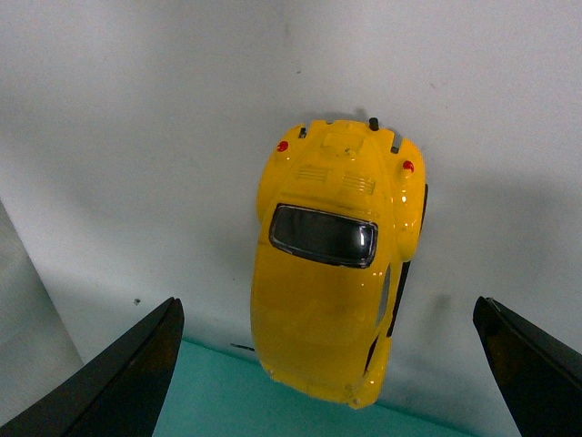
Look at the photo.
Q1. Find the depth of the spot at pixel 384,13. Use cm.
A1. Estimated at 9 centimetres.

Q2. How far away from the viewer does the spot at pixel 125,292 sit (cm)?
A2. Maybe 19 centimetres.

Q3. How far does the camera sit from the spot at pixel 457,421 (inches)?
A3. It's about 6 inches away.

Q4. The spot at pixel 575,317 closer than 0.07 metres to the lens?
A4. No

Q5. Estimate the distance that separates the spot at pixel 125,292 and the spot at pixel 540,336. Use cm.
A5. The distance is about 18 centimetres.

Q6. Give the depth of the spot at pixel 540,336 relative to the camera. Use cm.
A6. 8 centimetres or so.

